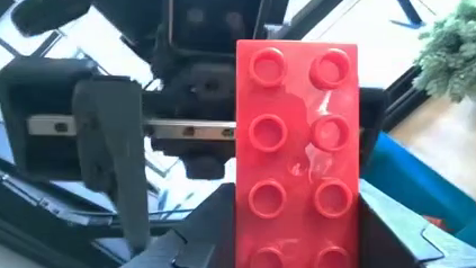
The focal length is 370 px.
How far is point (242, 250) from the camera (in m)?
0.09
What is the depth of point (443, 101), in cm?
54.8
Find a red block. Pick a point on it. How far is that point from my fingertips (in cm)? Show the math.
Where the fingertips would meet: at (291, 197), depth ≈ 10.9 cm
Red block: at (298, 157), depth ≈ 9.4 cm
Forward = object depth − fingertip depth = 9.4 − 10.9 = -1.5 cm
Right of the fingertips ≈ 0.1 cm
Down from the fingertips ≈ -1.3 cm
Straight-line distance = √(forward² + right² + down²) = √((-1.5)² + 0.1² + (-1.3)²) = 2.0 cm
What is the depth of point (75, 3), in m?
0.18
